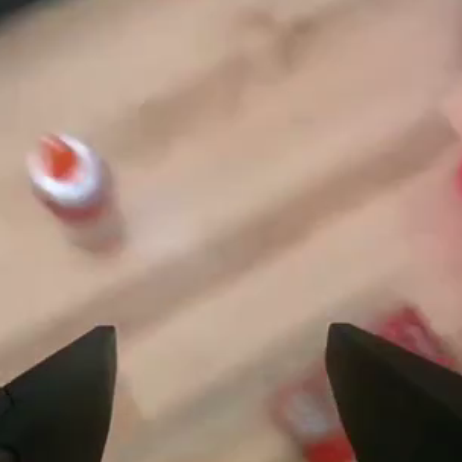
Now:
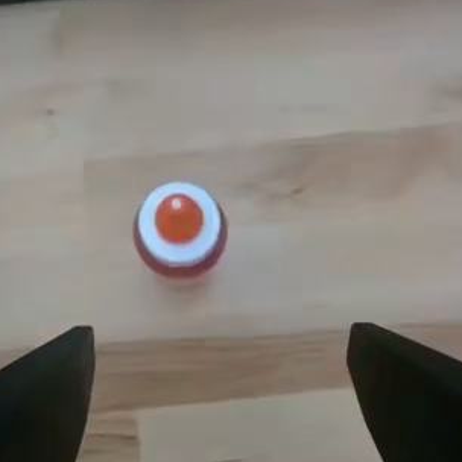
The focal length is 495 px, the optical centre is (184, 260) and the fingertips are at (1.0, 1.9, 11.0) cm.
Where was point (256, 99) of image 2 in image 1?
[101, 87]
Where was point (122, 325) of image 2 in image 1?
[65, 294]
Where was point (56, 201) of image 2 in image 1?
out of view
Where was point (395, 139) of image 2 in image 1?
[215, 73]
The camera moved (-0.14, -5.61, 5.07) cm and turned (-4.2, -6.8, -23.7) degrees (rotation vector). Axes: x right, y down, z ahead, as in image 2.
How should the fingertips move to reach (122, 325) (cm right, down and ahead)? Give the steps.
Match in image 1: (65, 294)
Lens distortion: small
Corrected for the turn = (65, 294) rotated by (4.2, 6.8, 23.7) degrees = (128, 221)
Shift in y = 221 - 325 = -104 px
Pixels from centre = 221 - 260 = -39 px
Depth = (focal length * move down - pixels from centre * move ahead) / shift = (495 * (-5.61) - (-39) * 5.07) / (-104) = (-2776.95 - (-197.73)) / (-104) = -2579.22 / (-104) = 24.8 cm
Right of the camera = (x - centre x) * depth / focal length = (122 - 184) * 24.8 / 495 = -3.1 cm
Down from the camera = (y - centre y) * depth / focal length = (325 - 260) * 24.8 / 495 = 3.3 cm
From the fingertips = (right, down, depth) - fingertips = (-3.1, 3.3, 24.8) - (1.0, 1.9, 11.0) = (-4.1, 1.4, 13.8) cm
Between the fingers? no
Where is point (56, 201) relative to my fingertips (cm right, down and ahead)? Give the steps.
Match in image 1: out of view, so can't triangulate
Depth by eye ~ 26.2 cm
Right of the camera = (x - centre x) * depth / focal length = (56 - 184) * 26.2 / 495 = -6.8 cm
Down from the camera = (y - centre y) * depth / focal length = (201 - 260) * 26.2 / 495 = -3.1 cm
From the fingertips = (right, down, depth) - fingertips = (-6.8, -3.1, 26.2) - (1.0, 1.9, 11.0) = (-7.8, -5.0, 15.2) cm
Between the fingers? no
